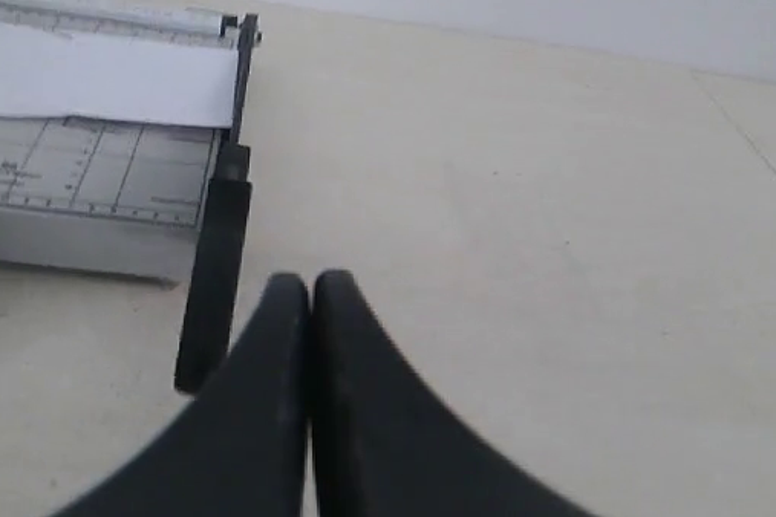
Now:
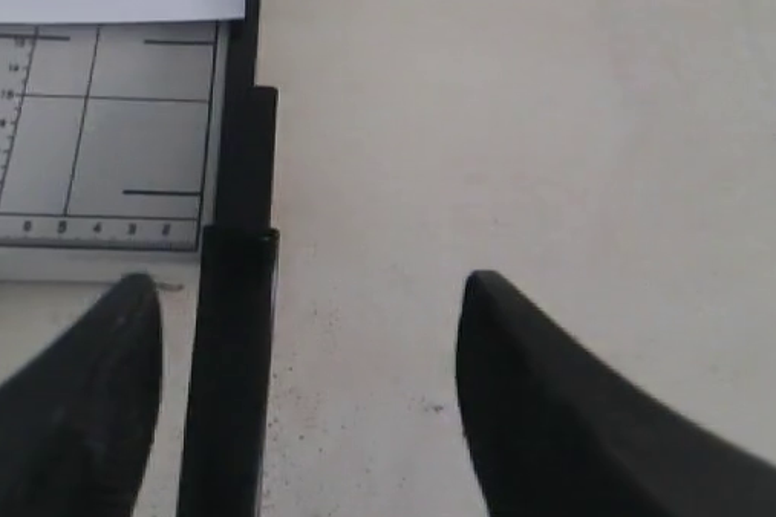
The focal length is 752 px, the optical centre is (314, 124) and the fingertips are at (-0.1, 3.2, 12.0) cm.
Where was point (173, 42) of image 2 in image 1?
[187, 140]
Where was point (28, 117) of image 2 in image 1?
[95, 162]
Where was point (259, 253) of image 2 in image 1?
[241, 192]
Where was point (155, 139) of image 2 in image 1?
[172, 178]
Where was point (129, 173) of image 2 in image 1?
[155, 191]
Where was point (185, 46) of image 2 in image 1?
[194, 142]
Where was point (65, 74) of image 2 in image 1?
[119, 147]
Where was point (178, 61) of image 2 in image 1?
[189, 148]
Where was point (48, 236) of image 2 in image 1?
[104, 213]
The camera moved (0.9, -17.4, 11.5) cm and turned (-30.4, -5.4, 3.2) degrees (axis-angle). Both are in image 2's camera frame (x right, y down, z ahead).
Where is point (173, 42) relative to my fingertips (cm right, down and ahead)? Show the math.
In image 1: (187, 140)
Lens distortion: small
Without the rotation = (187, 140) rotated by (30.4, 5.4, -3.2) degrees = (237, -287)
Shift in y = -287 - 42 = -329 px
Pixels from centre = -287 - 124 = -411 px
Depth = (focal length × move down - pixels from centre × move ahead) / shift = (752 × (-17.4) - (-411) × 11.5) / (-329) = (-13084.8 - (-4726.5)) / (-329) = -8358.3 / (-329) = 25.4 cm
Right of the camera = (x - centre x) × depth / focal length = (173 - 314) × 25.4 / 752 = -4.8 cm
Down from the camera = (y - centre y) × depth / focal length = (42 - 124) × 25.4 / 752 = -2.8 cm
From the fingertips = (right, down, depth) - fingertips = (-4.8, -2.8, 25.4) - (-0.1, 3.2, 12.0) = (-4.7, -6.0, 13.4) cm
Would closing now pinch that exact spot? no
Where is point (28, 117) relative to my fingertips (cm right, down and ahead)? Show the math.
In image 1: (95, 162)
Lens distortion: small
Without the rotation = (95, 162) rotated by (30.4, 5.4, -3.2) degrees = (141, -251)
Shift in y = -251 - 117 = -368 px
Pixels from centre = -251 - 124 = -375 px
Depth = (focal length × move down - pixels from centre × move ahead) / shift = (752 × (-17.4) - (-375) × 11.5) / (-368) = (-13084.8 - (-4312.5)) / (-368) = -8772.3 / (-368) = 23.8 cm
Right of the camera = (x - centre x) × depth / focal length = (28 - 314) × 23.8 / 752 = -9.1 cm
Down from the camera = (y - centre y) × depth / focal length = (117 - 124) × 23.8 / 752 = -0.2 cm
From the fingertips = (right, down, depth) - fingertips = (-9.1, -0.2, 23.8) - (-0.1, 3.2, 12.0) = (-9.0, -3.4, 11.8) cm
Would closing now pinch that exact spot? no
